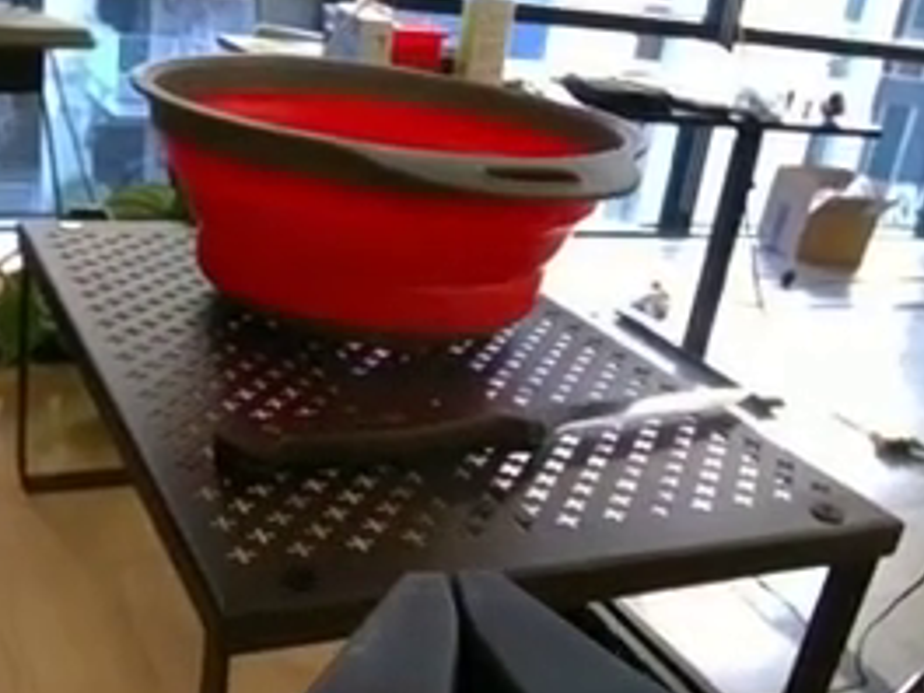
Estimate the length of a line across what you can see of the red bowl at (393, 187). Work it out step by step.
Actual size ≈ 13.8 cm
Edges: (175, 177), (579, 221)
Apparent size = √((579 - 175)² + (221 - 177)²) = 406 px
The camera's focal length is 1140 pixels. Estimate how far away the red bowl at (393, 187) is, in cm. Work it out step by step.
Distance = focal length · actual size / apparent size = 1140 · 13.8 / 406 = 38.7 cm
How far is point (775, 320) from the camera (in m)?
3.766
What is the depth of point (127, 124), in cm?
357.0
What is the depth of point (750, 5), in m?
4.163
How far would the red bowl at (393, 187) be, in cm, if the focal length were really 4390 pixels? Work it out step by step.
Distance = focal length · actual size / apparent size = 4390 · 13.8 / 406 = 149.2 cm
